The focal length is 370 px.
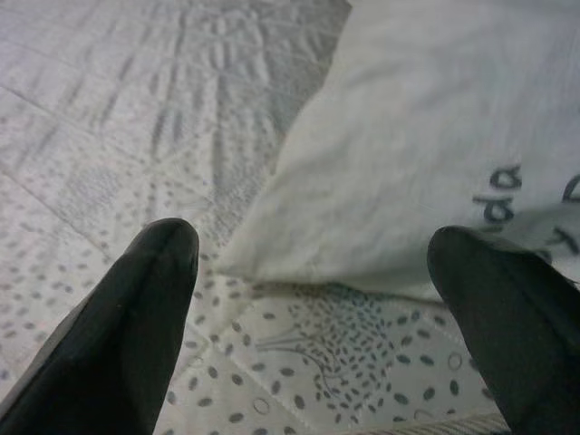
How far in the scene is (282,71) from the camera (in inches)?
20.04

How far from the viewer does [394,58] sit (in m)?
0.244

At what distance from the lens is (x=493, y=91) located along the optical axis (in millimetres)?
211

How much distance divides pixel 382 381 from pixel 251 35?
560 mm

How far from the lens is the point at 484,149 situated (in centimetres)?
20.5

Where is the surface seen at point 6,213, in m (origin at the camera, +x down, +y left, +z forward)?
(-0.004, 0.281, 0.359)

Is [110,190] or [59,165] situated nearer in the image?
[110,190]

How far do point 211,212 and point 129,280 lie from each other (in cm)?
27.0

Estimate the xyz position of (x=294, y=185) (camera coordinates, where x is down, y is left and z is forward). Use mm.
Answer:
(-21, 0, 243)

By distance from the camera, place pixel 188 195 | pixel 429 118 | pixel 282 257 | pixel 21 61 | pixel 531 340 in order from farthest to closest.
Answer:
pixel 21 61 > pixel 188 195 > pixel 282 257 > pixel 429 118 > pixel 531 340

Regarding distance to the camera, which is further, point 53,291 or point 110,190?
point 110,190

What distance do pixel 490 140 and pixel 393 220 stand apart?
0.069 metres

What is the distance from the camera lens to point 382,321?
0.828 ft

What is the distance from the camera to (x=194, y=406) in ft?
0.740

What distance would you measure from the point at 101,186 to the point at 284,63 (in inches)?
11.84

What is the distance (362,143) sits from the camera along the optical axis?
231 millimetres

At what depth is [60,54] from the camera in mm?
614

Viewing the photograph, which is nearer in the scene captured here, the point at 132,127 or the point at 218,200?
the point at 218,200

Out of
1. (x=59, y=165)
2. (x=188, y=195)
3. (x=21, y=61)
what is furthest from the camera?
(x=21, y=61)

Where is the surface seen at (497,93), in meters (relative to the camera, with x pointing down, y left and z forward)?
(-0.071, -0.117, 0.210)

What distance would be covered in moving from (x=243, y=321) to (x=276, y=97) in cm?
30.1

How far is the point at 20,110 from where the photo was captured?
19.63 inches

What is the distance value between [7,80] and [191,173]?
42.1 centimetres
